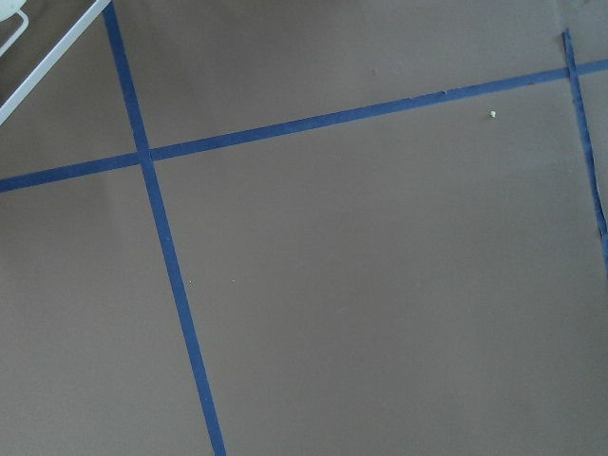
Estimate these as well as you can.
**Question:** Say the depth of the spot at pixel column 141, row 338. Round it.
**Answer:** approximately 14 inches

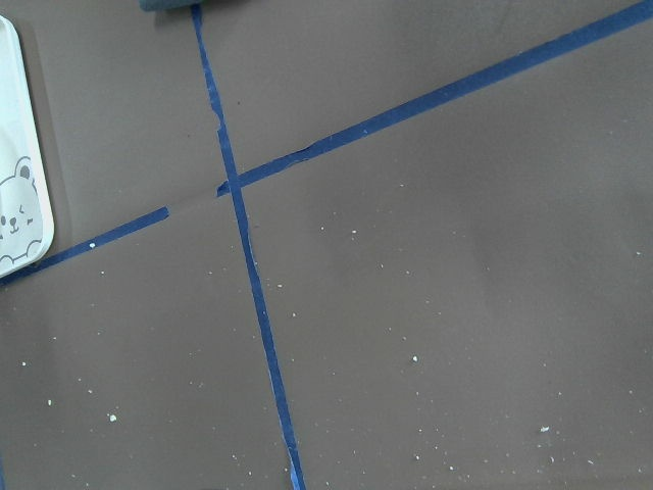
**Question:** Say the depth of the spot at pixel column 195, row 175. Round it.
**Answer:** approximately 15 inches

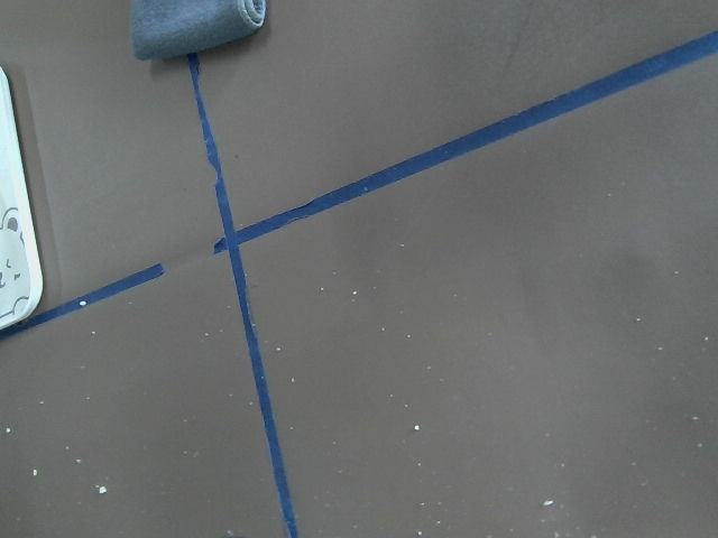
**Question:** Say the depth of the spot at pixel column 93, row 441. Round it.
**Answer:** approximately 18 inches

